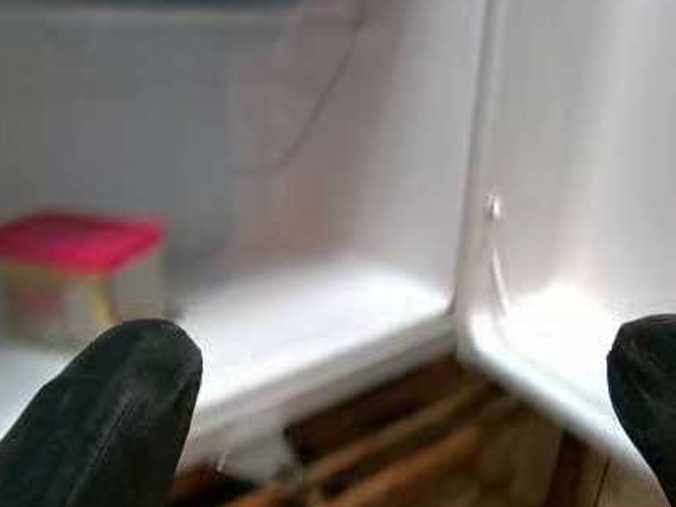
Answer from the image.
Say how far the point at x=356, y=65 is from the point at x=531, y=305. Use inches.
8.8 in
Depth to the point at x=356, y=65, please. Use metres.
0.486 m
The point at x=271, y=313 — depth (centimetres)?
45.4 cm
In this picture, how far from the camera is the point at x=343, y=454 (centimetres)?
38.1 cm
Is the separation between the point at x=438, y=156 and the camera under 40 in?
yes
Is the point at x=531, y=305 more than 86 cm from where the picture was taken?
no
